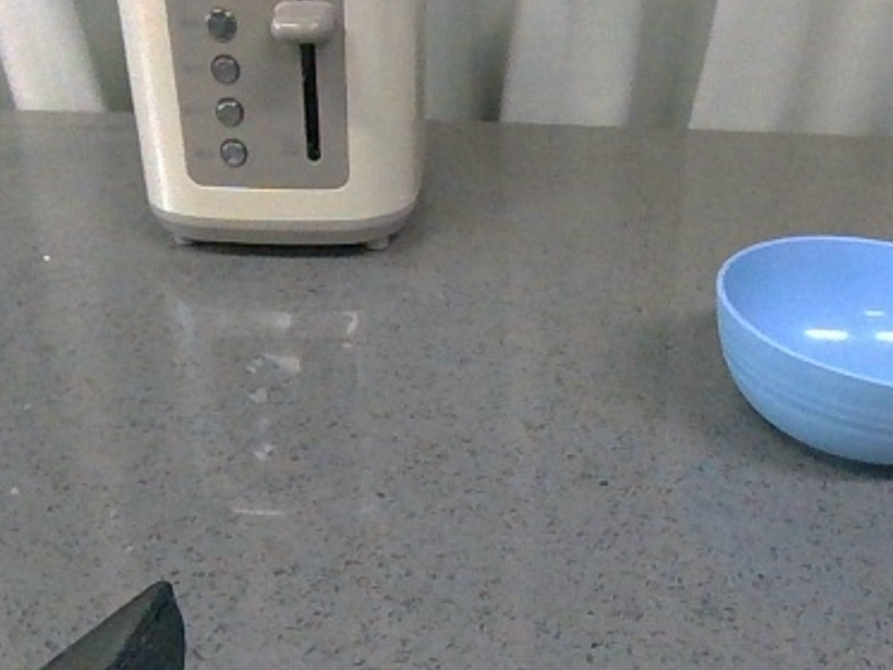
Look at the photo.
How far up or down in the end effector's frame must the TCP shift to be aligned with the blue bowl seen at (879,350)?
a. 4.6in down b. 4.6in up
a
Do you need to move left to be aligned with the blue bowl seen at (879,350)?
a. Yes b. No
b
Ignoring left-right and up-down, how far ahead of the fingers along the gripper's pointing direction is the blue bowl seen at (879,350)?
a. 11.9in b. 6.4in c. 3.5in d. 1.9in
a
